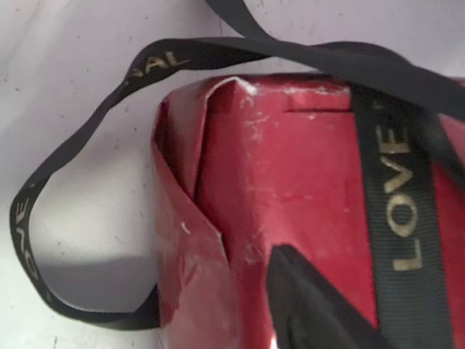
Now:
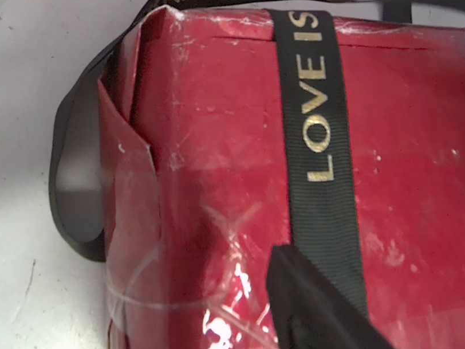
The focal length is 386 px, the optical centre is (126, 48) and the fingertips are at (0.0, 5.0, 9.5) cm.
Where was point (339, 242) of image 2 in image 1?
[432, 339]
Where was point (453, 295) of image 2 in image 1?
out of view
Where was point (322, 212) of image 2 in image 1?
[412, 306]
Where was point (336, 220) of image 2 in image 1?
[427, 314]
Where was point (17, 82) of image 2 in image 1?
[27, 147]
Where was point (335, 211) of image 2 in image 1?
[425, 304]
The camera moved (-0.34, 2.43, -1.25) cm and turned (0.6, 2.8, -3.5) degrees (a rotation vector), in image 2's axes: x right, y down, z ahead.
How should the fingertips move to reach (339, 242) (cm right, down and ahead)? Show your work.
Match in image 1: (432, 339)
Lens distortion: small
Corrected for the turn = (432, 339) rotated by (-0.6, -2.8, 3.5) degrees = (387, 352)
Parallax in y = 352 - 242 = 110 px
Pixels from centre = 352 - 48 = 304 px
Depth = (focal length * move down - pixels from centre * move ahead) / parallax = (386 * 2.43 - 304 * (-1.25)) / 110 = (937.98 - (-380)) / 110 = 1317.98 / 110 = 12.0 cm
Right of the camera: about 6.7 cm
Down from the camera: about 5.7 cm
From the fingertips = (right, down, depth) - fingertips = (6.7, 5.7, 12.0) - (0.0, 5.0, 9.5) = (6.7, 0.7, 2.5) cm
Between the fingers? no
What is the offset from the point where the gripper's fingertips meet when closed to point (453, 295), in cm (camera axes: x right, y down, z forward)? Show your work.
Match in image 1: out of view, so can't triangulate
Estimated depth: about 12.9 cm
Right of the camera: about 11.0 cm
Down from the camera: about 7.8 cm
From the fingertips = (right, down, depth) - fingertips = (11.0, 7.8, 12.9) - (0.0, 5.0, 9.5) = (11.0, 2.8, 3.4) cm
Between the fingers? no
